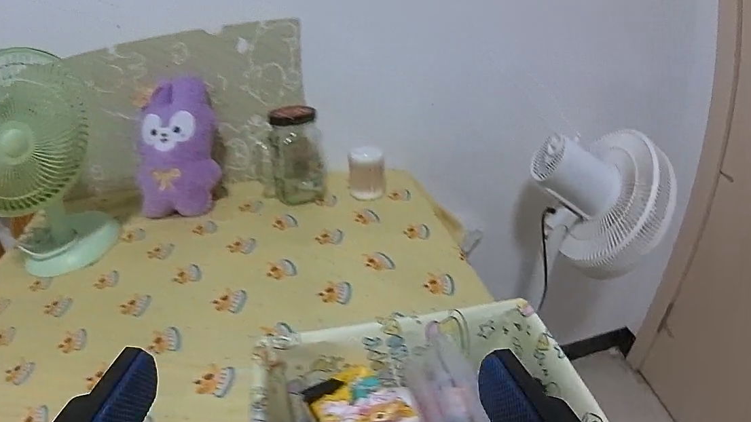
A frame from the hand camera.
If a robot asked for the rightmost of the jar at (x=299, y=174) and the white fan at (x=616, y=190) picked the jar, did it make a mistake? Yes
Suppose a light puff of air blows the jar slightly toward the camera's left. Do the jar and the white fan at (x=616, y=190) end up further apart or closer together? Further apart
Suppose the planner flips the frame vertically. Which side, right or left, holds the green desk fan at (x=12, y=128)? Left
